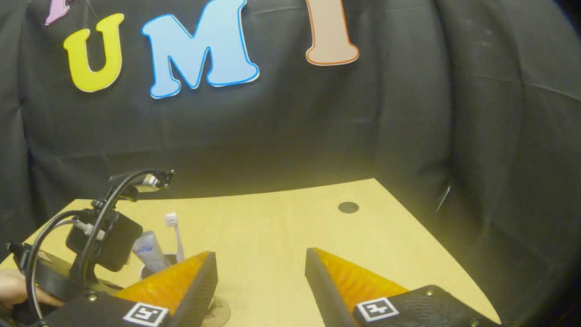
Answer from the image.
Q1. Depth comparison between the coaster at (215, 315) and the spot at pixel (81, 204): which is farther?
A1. spot at pixel (81, 204)

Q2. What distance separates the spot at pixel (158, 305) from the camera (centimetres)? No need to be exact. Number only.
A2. 7

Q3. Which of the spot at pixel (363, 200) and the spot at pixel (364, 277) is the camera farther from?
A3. spot at pixel (363, 200)

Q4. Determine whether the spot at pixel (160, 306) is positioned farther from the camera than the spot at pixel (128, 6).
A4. no

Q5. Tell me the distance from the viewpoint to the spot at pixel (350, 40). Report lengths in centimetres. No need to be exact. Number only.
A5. 53

